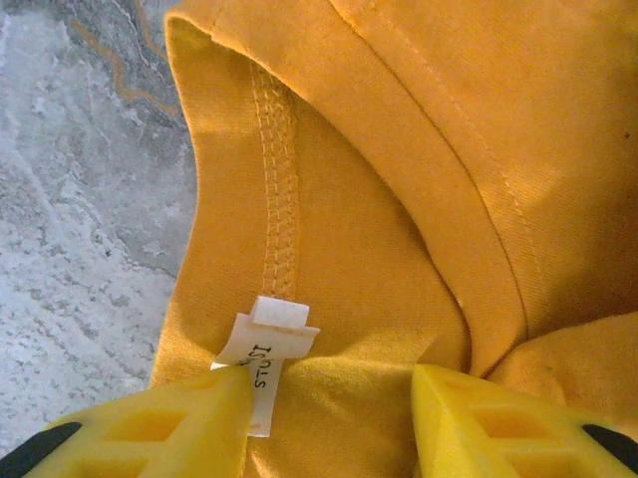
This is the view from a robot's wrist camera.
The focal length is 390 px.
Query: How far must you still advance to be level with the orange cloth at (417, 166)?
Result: 0.5 in.
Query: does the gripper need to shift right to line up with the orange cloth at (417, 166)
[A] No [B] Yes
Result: [B]
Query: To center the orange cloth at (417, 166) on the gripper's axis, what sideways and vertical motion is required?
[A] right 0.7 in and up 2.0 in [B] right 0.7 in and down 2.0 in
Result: [A]
